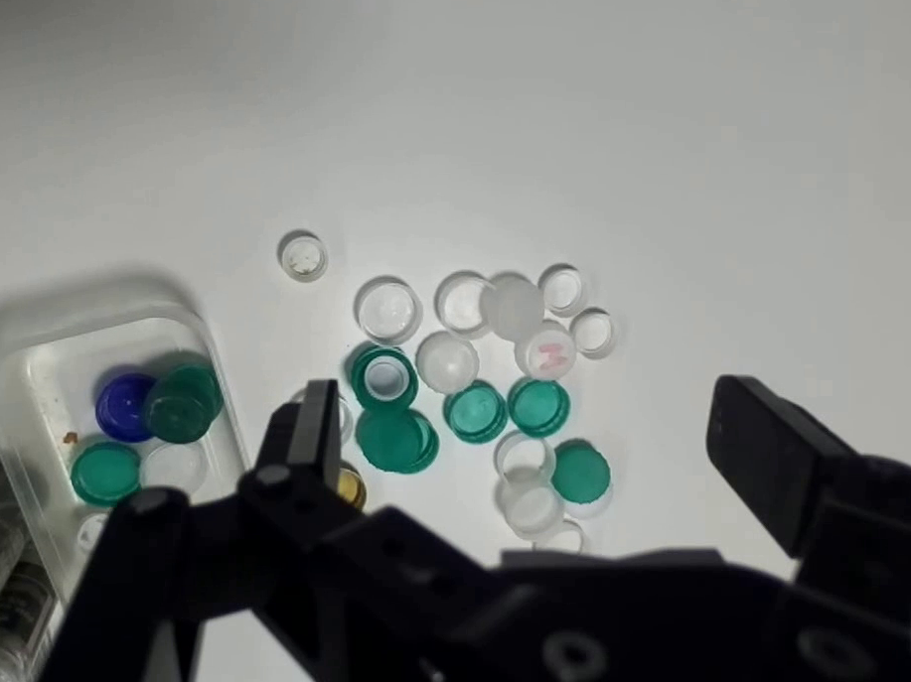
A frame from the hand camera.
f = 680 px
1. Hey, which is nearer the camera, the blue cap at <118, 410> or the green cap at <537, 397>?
The blue cap
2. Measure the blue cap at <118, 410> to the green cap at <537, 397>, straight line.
10.4 in
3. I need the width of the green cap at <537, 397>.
1.6 in
